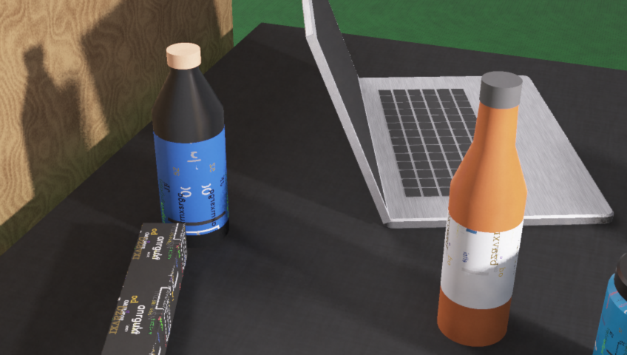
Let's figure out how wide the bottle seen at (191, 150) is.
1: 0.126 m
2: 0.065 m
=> 2
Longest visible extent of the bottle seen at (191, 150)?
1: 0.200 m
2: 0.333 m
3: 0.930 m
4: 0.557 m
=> 1
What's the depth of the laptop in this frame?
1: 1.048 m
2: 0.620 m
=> 1
